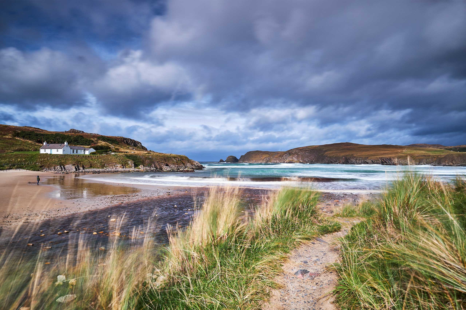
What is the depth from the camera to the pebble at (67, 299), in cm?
292.8
